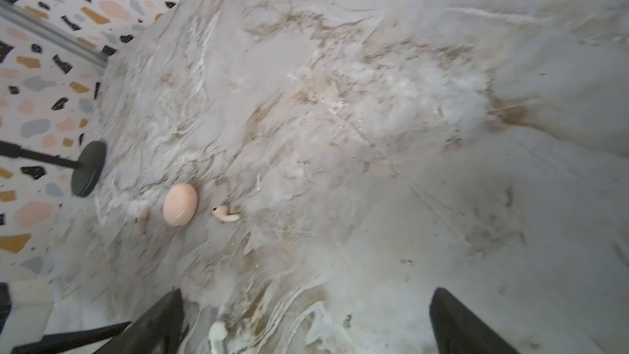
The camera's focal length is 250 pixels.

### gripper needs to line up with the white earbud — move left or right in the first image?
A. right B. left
B

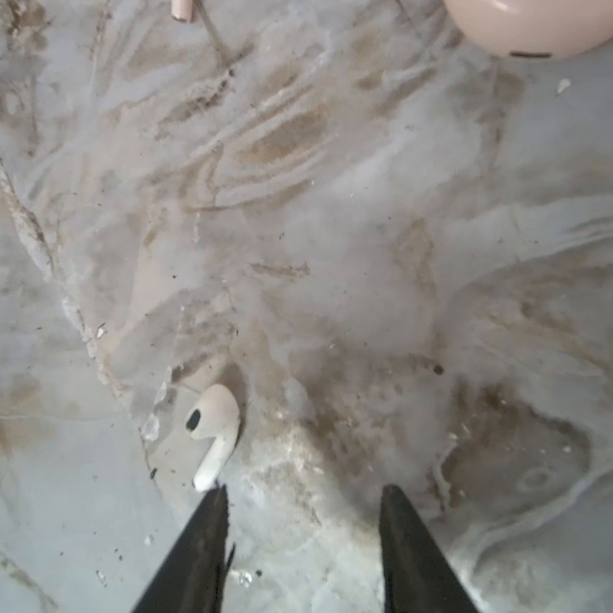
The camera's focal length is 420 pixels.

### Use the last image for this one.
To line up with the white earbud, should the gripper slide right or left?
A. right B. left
B

